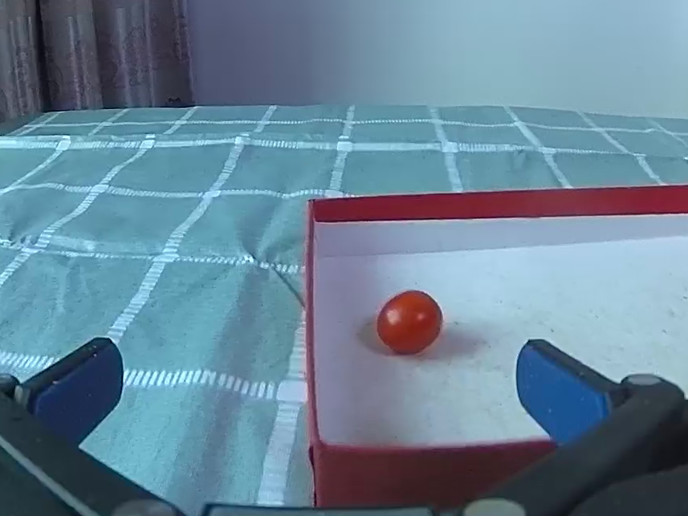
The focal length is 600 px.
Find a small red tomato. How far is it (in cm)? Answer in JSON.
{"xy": [410, 322], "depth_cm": 24.9}
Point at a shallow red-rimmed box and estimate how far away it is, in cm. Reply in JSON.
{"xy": [638, 278], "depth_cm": 30.2}
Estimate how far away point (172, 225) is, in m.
0.386
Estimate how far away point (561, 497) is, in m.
0.063
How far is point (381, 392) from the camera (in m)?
0.231
